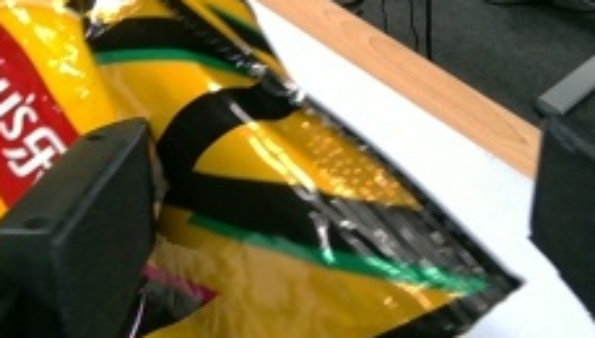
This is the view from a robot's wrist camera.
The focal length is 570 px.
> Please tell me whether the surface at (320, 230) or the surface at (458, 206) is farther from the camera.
surface at (458, 206)
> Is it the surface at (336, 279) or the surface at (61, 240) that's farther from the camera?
surface at (336, 279)
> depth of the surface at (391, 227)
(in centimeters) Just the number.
10.3
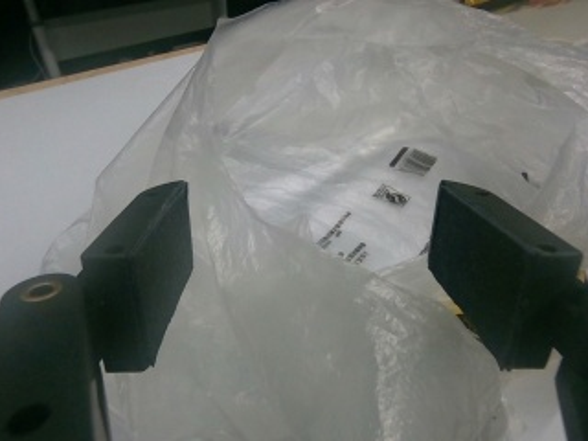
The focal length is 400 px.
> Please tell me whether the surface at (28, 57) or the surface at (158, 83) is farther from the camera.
surface at (28, 57)
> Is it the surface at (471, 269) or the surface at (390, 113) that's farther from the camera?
surface at (390, 113)
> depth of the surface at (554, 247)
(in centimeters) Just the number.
7.5
